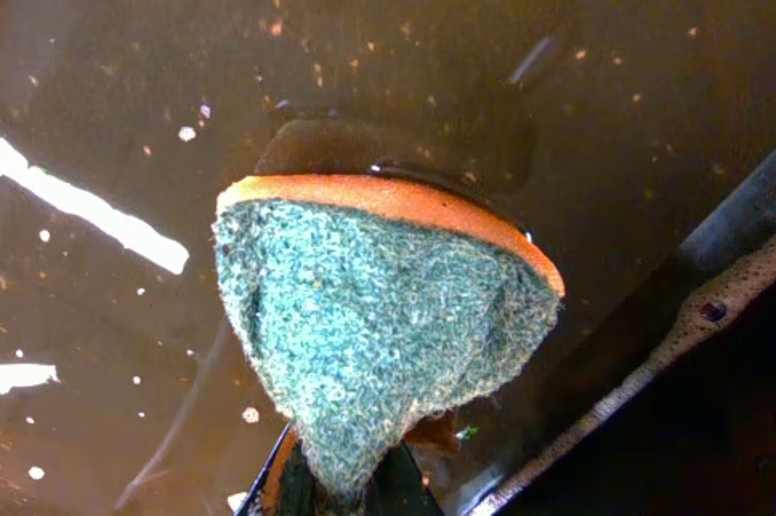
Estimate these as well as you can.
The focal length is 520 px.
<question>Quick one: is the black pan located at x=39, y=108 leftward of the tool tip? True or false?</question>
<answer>True.</answer>
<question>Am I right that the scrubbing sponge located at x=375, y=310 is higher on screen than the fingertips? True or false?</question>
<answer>True.</answer>
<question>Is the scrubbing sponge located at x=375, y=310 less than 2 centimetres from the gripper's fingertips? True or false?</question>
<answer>False.</answer>
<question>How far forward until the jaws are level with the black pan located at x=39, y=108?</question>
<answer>Close to 32 millimetres.</answer>
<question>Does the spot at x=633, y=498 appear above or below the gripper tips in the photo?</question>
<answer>The spot at x=633, y=498 appears below the gripper tips in the photo.</answer>
